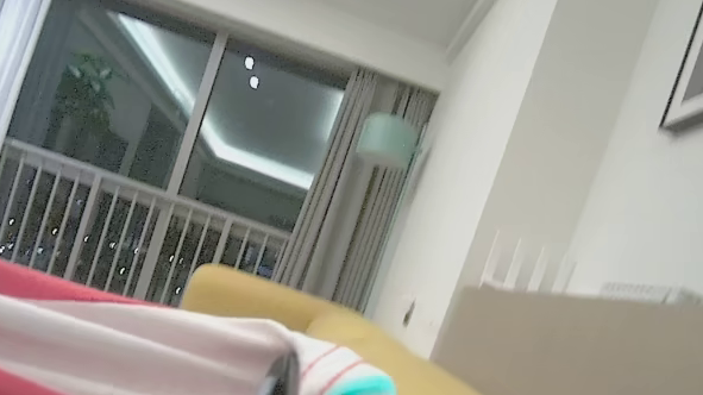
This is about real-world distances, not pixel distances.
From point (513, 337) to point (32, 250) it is 349 centimetres.
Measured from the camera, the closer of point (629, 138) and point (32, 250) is point (629, 138).
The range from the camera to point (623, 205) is 155 centimetres.
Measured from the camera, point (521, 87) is 187 centimetres away.
